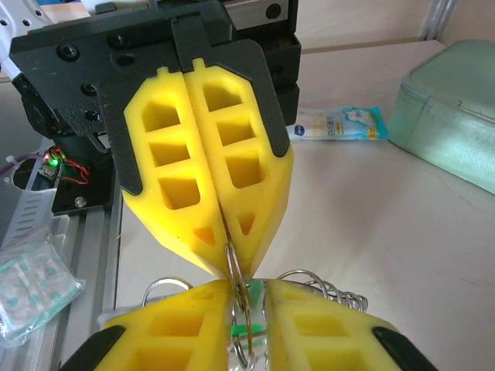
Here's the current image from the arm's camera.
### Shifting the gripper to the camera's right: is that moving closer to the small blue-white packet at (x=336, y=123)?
Yes

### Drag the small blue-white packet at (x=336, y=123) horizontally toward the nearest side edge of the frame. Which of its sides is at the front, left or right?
Right

